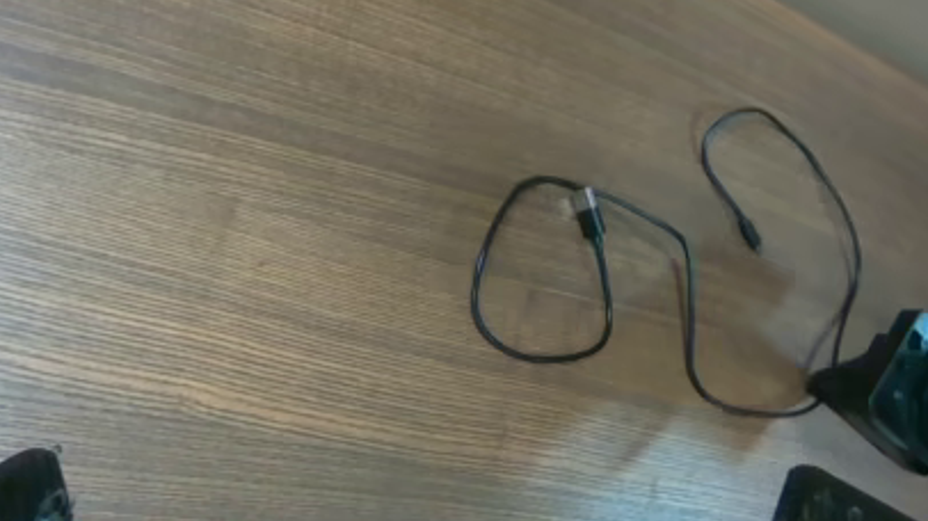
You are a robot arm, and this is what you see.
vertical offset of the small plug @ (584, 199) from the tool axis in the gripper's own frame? The gripper should go 10.5 cm down.
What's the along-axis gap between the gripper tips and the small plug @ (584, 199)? 33.6 cm from the fingertips.
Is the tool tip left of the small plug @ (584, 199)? Yes.
